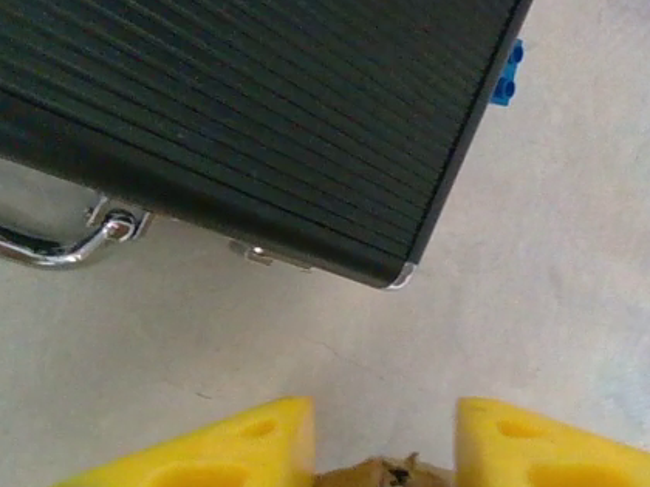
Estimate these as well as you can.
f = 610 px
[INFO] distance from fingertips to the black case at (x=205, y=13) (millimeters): 114
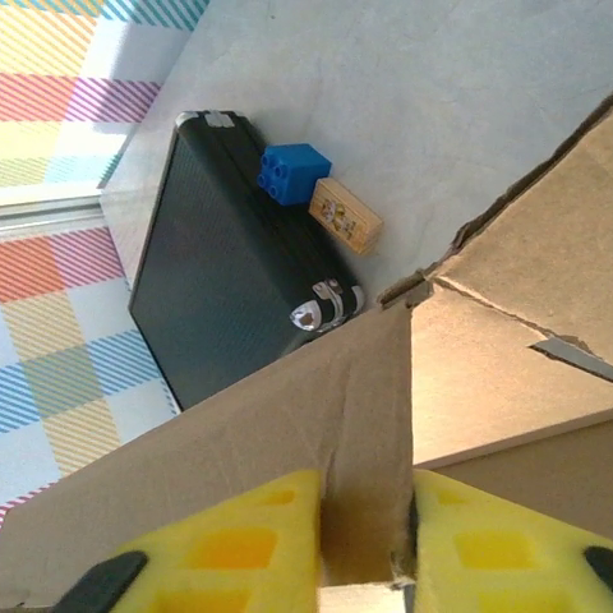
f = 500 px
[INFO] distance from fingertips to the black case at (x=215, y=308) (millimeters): 357
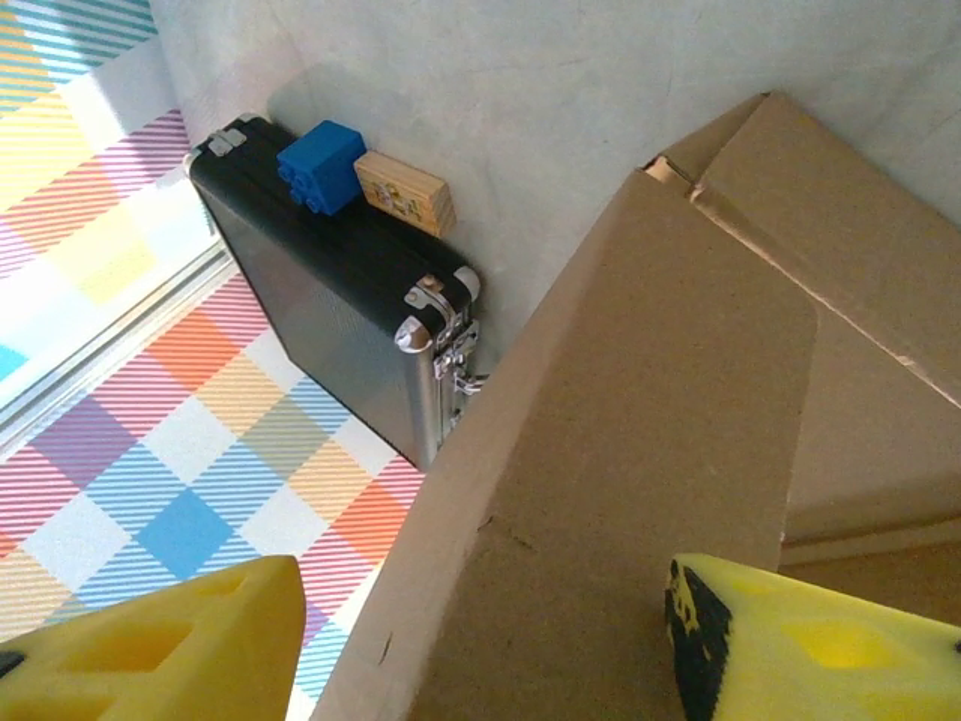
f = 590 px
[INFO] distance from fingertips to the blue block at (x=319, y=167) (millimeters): 280
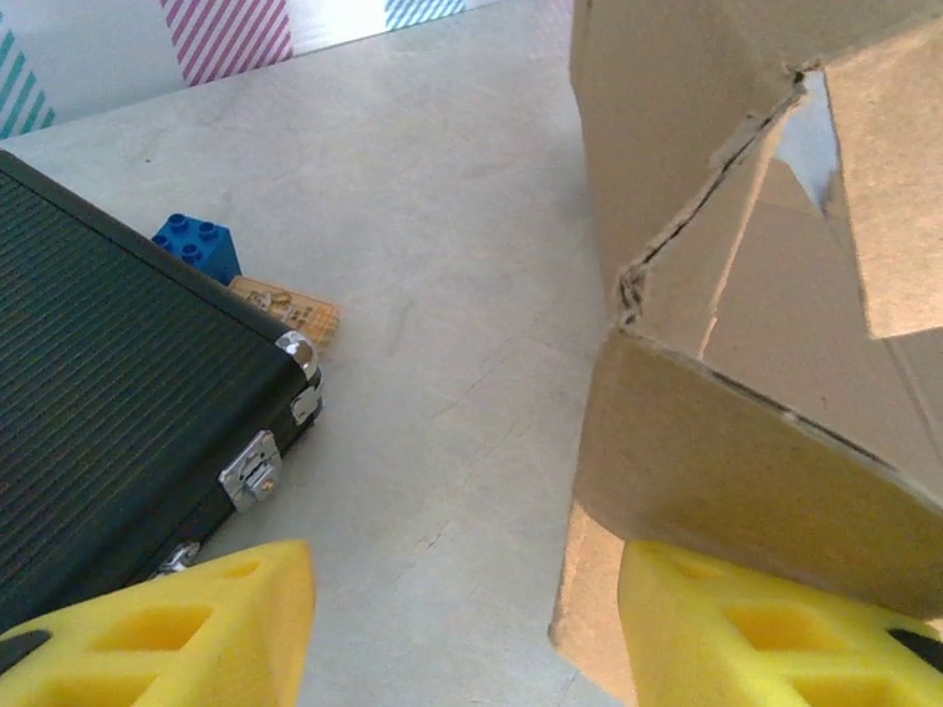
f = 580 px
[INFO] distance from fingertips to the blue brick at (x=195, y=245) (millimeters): 251
